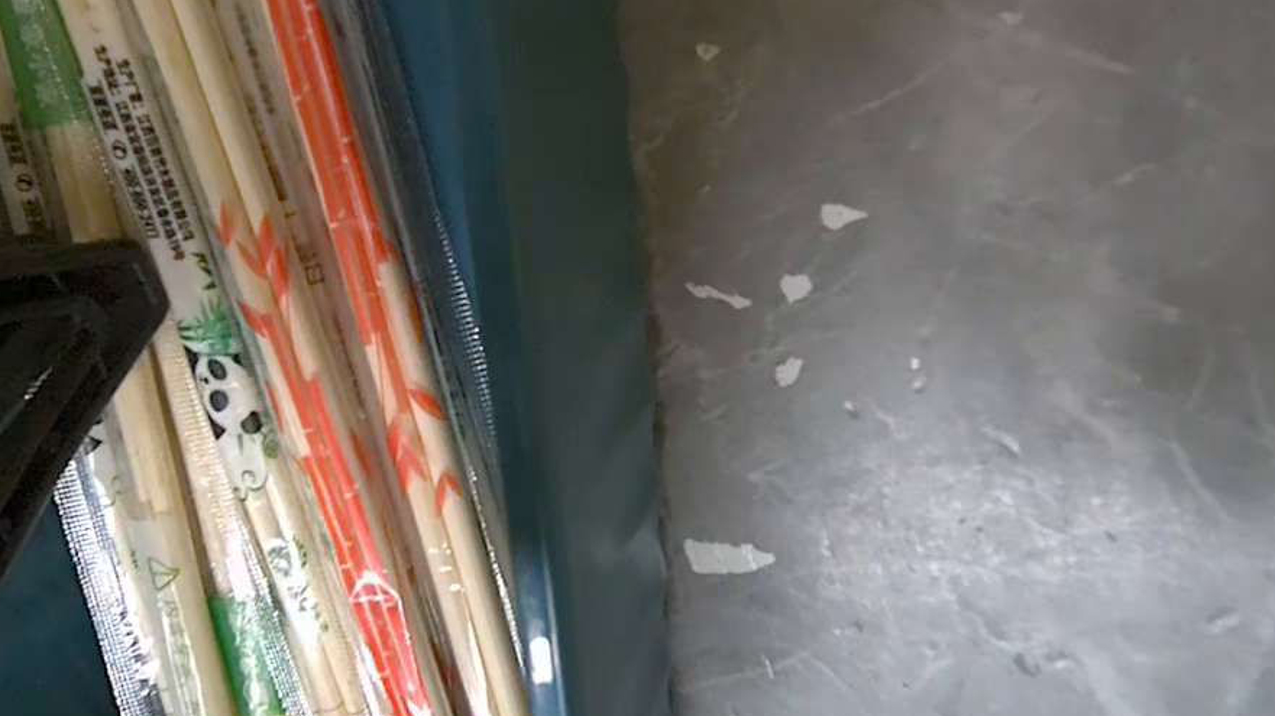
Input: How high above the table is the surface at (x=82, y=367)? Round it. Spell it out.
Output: Two inches
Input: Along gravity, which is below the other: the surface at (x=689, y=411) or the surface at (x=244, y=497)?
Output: The surface at (x=689, y=411)
